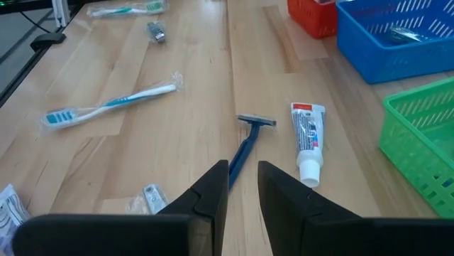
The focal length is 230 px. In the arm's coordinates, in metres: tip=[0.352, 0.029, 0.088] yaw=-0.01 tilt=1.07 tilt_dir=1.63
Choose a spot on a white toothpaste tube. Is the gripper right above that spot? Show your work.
White toothpaste tube: at (307, 139)
Spot straight below the gripper: (253, 233)
Gap right in the picture ≈ 0.056 m
Gap up in the picture ≈ 0.077 m
Picture right, in the arm's axes = (cos(yaw), sin(yaw)) = (cos(-0.01), sin(-0.01)) = (1.000, -0.010)
Picture up, in the arm's axes = (-sin(yaw), cos(yaw)) = (0.010, 1.000)
Move = gap right × picture right + gap up × picture up = 0.056 × (1.000, -0.010) + 0.077 × (0.010, 1.000) = (0.057, 0.076) m
Goal = tip + move = (0.352, 0.029) + (0.057, 0.076) = (0.409, 0.105) m
Length of the move = √(0.057² + 0.076²) = 0.095 m
Lined up (within 0.02 m)? 0.095 ≥ 0.02, so no
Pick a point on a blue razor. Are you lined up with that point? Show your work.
Blue razor: at (247, 142)
Spot straight below the gripper: (253, 233)
Gap right in the picture ≈ 0.000 m
Gap up in the picture ≈ 0.087 m
Picture right, in the arm's axes = (cos(yaw), sin(yaw)) = (cos(-0.01), sin(-0.01)) = (1.000, -0.010)
Picture up, in the arm's axes = (-sin(yaw), cos(yaw)) = (0.010, 1.000)
Move = gap right × picture right + gap up × picture up = 0.000 × (1.000, -0.010) + 0.087 × (0.010, 1.000) = (0.001, 0.087) m
Goal = tip + move = (0.352, 0.029) + (0.001, 0.087) = (0.353, 0.116) m
Length of the move = √(0.001² + 0.087²) = 0.087 m
Lined up (within 0.02 m)? 0.087 ≥ 0.02, so no
